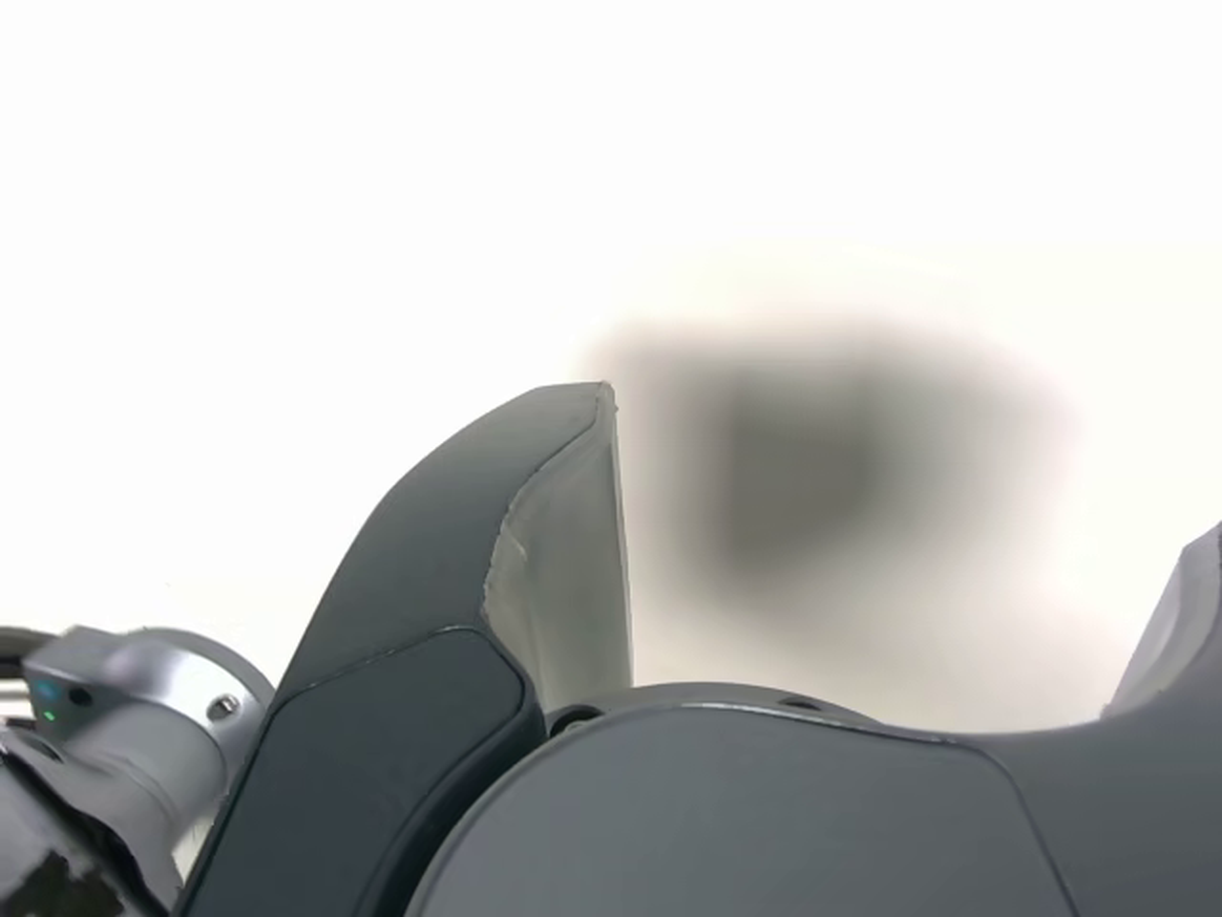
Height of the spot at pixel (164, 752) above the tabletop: 4.1 cm
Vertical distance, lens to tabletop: 25.6 cm
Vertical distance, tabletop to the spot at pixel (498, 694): 20.3 cm
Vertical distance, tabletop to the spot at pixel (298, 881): 22.0 cm
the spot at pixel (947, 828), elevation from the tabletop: 21.5 cm
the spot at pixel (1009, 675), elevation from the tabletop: 0.0 cm
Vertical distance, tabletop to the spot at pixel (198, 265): 0.0 cm
